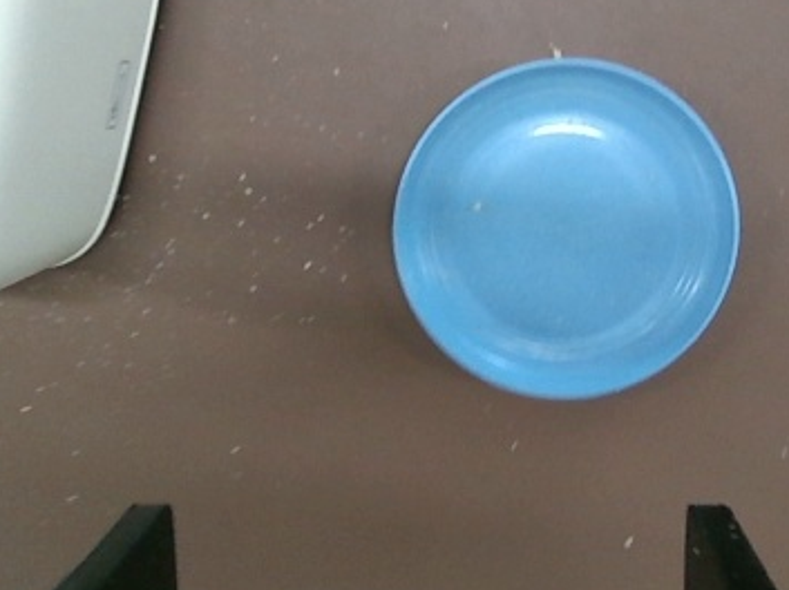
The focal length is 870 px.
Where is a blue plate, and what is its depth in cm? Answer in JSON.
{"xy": [566, 224], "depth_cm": 51.5}
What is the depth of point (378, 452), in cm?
54.3
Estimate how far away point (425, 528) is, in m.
0.55
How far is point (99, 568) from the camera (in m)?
0.12
